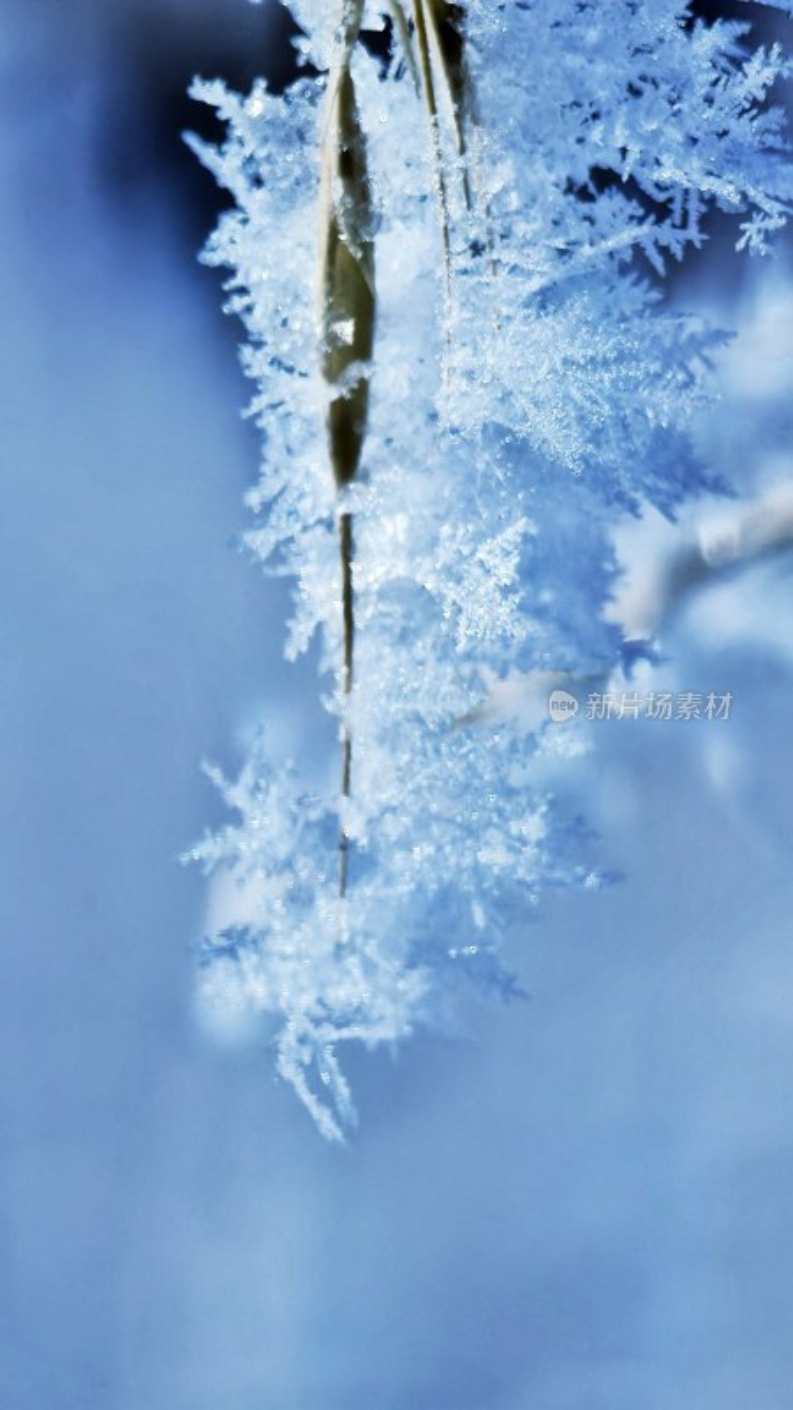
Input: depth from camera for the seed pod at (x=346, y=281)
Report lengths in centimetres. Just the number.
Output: 5.9
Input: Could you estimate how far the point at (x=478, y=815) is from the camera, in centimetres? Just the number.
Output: 6.1
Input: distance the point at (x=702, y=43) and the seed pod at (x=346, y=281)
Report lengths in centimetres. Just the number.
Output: 1.2
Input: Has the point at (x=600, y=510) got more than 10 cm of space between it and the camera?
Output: Nope.
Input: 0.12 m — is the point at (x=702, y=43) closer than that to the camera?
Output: Yep.
